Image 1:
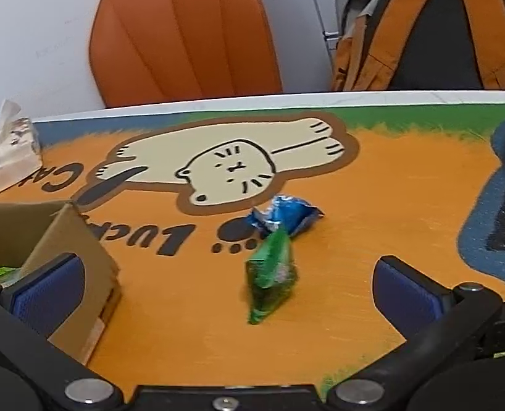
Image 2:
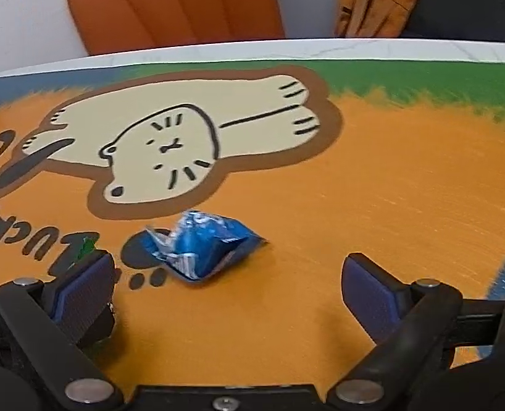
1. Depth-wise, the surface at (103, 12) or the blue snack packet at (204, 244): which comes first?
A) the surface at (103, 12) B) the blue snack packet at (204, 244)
B) the blue snack packet at (204, 244)
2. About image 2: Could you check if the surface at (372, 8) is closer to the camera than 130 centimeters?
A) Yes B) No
A) Yes
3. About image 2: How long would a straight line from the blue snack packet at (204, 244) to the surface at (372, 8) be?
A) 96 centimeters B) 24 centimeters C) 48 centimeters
C) 48 centimeters
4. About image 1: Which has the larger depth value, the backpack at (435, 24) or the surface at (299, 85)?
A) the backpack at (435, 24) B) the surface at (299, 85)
B) the surface at (299, 85)
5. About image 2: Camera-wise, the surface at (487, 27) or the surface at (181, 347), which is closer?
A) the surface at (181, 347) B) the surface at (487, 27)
A) the surface at (181, 347)
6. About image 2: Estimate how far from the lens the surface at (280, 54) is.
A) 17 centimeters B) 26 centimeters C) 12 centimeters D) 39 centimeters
D) 39 centimeters
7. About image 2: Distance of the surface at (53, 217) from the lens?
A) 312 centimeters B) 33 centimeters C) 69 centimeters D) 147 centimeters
B) 33 centimeters
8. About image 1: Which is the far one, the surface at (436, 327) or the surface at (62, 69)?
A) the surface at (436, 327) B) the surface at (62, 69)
B) the surface at (62, 69)
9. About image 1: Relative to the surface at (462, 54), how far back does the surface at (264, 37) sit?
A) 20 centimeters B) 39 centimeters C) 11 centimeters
B) 39 centimeters
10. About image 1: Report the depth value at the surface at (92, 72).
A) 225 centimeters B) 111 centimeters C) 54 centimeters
B) 111 centimeters
